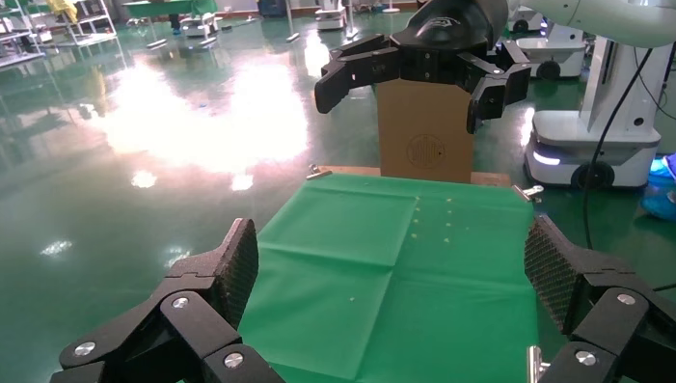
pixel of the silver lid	Not found
pixel of the tall brown box	427,136
